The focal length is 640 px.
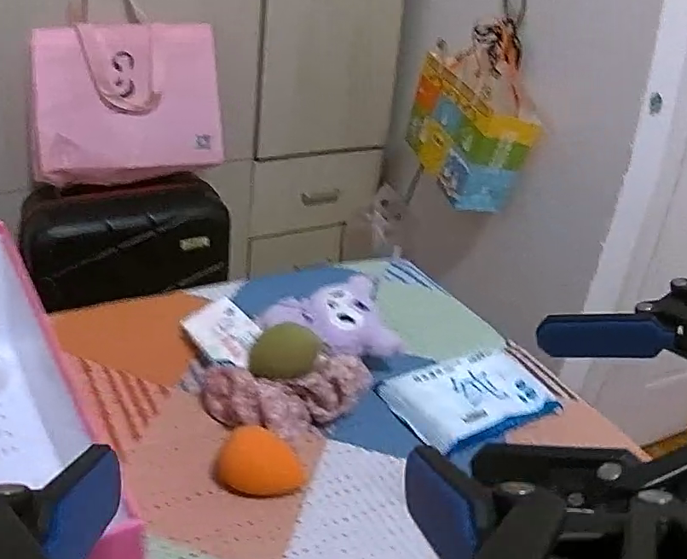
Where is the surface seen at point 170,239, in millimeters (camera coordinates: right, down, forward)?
(-281, -67, 1016)

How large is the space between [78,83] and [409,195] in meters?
0.791

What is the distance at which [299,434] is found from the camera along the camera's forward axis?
415mm

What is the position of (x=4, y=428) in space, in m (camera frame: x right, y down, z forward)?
(-0.219, 0.097, 0.365)

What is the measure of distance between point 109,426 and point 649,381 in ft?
3.963

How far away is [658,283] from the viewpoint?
1.096 meters

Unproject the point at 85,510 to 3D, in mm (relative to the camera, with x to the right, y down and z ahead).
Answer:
(-49, 45, 111)

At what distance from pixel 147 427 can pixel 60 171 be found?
0.680 m

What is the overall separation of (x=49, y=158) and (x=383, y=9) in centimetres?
78.2

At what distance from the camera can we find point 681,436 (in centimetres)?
148.1

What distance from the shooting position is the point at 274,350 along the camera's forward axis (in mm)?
413

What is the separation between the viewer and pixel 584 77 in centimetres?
96.7

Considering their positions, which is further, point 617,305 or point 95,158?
point 617,305

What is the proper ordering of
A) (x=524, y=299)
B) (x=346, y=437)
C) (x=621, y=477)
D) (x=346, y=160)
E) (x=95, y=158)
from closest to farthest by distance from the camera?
(x=621, y=477) < (x=346, y=437) < (x=95, y=158) < (x=524, y=299) < (x=346, y=160)

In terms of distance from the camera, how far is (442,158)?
1.153 m

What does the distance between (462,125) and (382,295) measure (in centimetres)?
60.0

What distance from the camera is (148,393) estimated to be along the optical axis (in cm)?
42.9

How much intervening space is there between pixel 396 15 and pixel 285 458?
1.200m

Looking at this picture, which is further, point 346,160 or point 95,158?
point 346,160

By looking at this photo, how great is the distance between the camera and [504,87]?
3.569 ft

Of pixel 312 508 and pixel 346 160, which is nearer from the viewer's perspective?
pixel 312 508

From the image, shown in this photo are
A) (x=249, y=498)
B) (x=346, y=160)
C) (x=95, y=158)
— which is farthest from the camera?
(x=346, y=160)

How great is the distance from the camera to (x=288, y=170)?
4.504 feet
